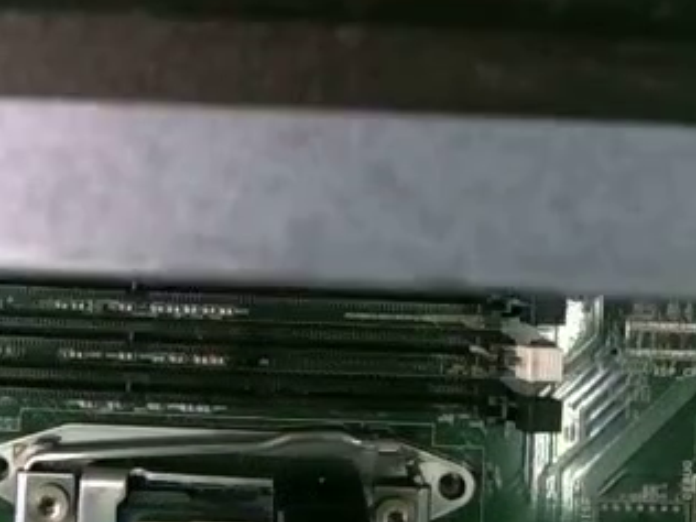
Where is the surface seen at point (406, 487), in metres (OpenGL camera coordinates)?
(0.011, -0.045, -0.183)

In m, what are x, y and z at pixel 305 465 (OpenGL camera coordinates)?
(-0.009, -0.040, -0.179)

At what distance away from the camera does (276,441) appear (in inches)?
7.17

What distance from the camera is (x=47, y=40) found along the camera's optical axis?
3.1cm

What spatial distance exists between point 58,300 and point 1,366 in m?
0.018

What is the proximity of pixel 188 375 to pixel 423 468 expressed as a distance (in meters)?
0.052

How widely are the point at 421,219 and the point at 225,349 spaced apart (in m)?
0.151

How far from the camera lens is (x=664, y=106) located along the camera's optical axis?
3.3cm

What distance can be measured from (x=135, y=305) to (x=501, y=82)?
0.505 ft

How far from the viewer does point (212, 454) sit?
180mm

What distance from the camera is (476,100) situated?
3.3 centimetres

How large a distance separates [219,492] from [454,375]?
53mm

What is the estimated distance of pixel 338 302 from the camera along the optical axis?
18.2 centimetres

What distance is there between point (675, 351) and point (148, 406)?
11.1cm

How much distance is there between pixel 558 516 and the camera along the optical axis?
192 millimetres

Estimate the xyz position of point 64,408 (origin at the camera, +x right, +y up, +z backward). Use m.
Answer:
(-0.058, -0.030, -0.178)

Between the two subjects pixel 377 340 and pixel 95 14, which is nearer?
pixel 95 14

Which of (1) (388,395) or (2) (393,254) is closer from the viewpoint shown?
(2) (393,254)

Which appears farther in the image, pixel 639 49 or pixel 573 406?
pixel 573 406

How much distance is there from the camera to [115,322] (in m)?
0.178

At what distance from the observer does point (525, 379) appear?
174 millimetres
